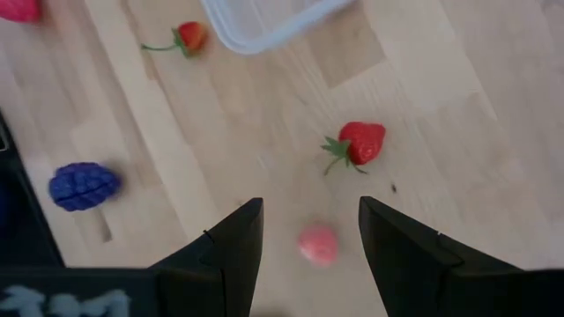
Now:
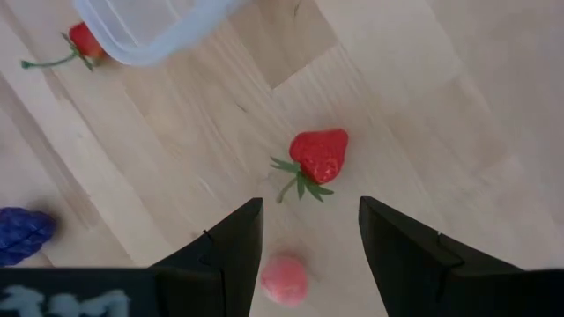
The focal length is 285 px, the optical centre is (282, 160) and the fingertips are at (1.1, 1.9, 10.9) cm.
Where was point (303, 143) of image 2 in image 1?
[352, 128]
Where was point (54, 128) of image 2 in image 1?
[139, 101]
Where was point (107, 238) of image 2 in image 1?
[160, 198]
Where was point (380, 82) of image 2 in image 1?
[415, 92]
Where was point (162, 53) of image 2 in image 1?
[259, 49]
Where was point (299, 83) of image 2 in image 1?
[351, 87]
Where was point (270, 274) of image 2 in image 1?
[307, 236]
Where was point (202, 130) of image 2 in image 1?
[265, 115]
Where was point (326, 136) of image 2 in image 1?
[369, 127]
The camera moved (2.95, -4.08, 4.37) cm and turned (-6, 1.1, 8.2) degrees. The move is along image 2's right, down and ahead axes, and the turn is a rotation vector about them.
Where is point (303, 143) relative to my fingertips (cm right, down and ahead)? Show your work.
Same point in image 1: (352, 128)
Lens distortion: small
Without the rotation = (352, 128) rotated by (6, -1.1, -8.2) degrees = (340, 88)
Disparity in y = 88 − 143 = -55 px
Pixels from centre = 88 − 160 = -72 px
Depth = (focal length × move down − pixels from centre × move ahead) ÷ disparity = (285 × (-4.08) − (-72) × 4.37) ÷ (-55) = (-1162.8 − (-314.64)) ÷ (-55) = -848.16 ÷ (-55) = 15.4 cm
Right of the camera = (x − centre x) × depth ÷ focal length = (303 − 282) × 15.4 ÷ 285 = 1.1 cm
Down from the camera = (y − centre y) × depth ÷ focal length = (143 − 160) × 15.4 ÷ 285 = -0.9 cm
From the fingertips = (right, down, depth) − fingertips = (1.1, -0.9, 15.4) − (1.1, 1.9, 10.9) = (0.0, -2.8, 4.5) cm
Between the fingers? no
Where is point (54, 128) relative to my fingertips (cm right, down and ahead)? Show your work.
Same point in image 1: (139, 101)
Lens distortion: small
Without the rotation = (139, 101) rotated by (6, -1.1, -8.2) degrees = (119, 91)
Disparity in x = 119 − 54 = 65 px
Pixels from centre = 119 − 282 = -163 px
Depth = (focal length × move right − pixels from centre × move ahead) ÷ disparity = (285 × 2.95 − (-163) × 4.37) ÷ 65 = (840.75 − (-712.31)) ÷ 65 = 1553.06 ÷ 65 = 23.9 cm
Right of the camera ≈ -19.5 cm
Down from the camera ≈ -2.8 cm
From the fingertips = (right, down, depth) − fingertips = (-19.5, -2.8, 23.9) − (1.1, 1.9, 10.9) = (-20.6, -4.7, 13.0) cm
Between the fingers? no
